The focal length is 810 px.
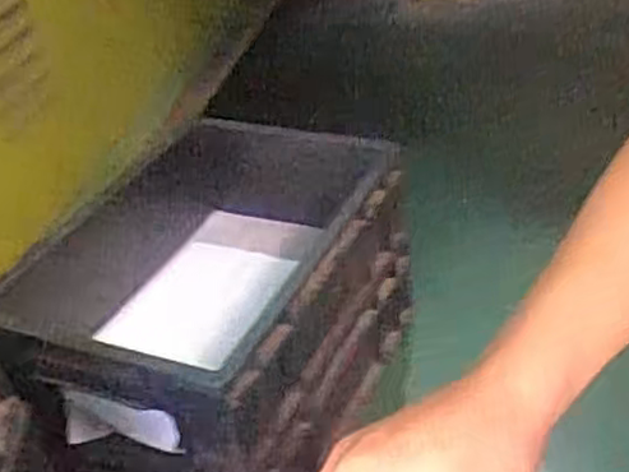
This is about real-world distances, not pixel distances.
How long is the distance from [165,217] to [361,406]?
303mm

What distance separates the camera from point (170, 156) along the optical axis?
0.867m

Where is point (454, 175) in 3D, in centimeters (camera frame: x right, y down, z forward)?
(14.9, -6.4, 85.3)

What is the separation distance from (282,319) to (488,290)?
1.262ft

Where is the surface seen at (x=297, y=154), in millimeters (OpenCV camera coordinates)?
(-17, -86, 860)

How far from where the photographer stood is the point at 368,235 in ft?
2.519

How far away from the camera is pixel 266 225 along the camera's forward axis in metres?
0.915

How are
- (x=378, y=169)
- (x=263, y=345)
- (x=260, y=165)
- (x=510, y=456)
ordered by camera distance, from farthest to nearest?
(x=260, y=165) > (x=378, y=169) > (x=263, y=345) > (x=510, y=456)

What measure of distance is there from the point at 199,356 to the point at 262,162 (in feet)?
0.687

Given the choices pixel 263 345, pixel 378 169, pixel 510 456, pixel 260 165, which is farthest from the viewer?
pixel 260 165

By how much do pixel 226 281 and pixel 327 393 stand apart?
0.181m

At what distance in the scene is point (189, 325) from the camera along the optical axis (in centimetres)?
83.8

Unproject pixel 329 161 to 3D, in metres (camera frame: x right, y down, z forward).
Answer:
(0.016, -0.079, 0.863)

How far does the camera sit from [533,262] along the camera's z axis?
0.970 meters

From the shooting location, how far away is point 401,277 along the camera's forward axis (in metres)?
0.863

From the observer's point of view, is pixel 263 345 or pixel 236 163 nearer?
pixel 263 345

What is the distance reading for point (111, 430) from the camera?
2.218 feet

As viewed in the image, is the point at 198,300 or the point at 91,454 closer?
the point at 91,454

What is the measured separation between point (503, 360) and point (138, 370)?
1.060 feet

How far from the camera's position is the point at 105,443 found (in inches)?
26.63

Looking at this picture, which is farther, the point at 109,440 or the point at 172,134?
the point at 172,134

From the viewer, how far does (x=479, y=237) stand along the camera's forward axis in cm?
90.6
